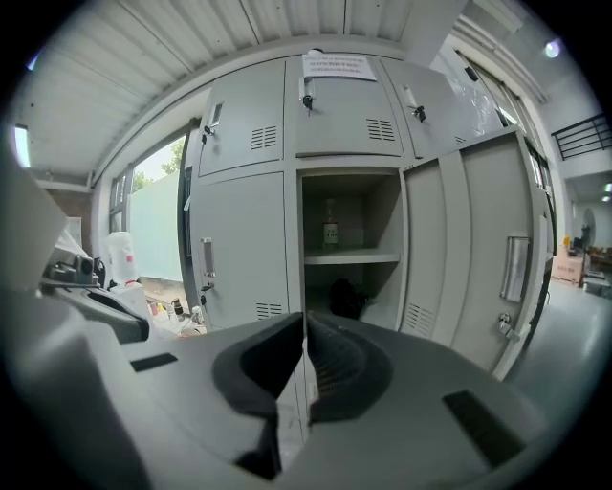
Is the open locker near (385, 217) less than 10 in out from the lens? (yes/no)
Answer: no
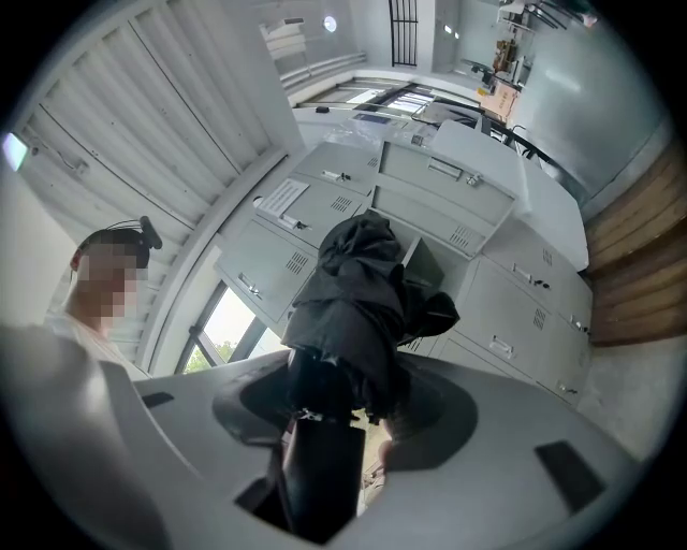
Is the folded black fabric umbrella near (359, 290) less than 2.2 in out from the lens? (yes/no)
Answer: no
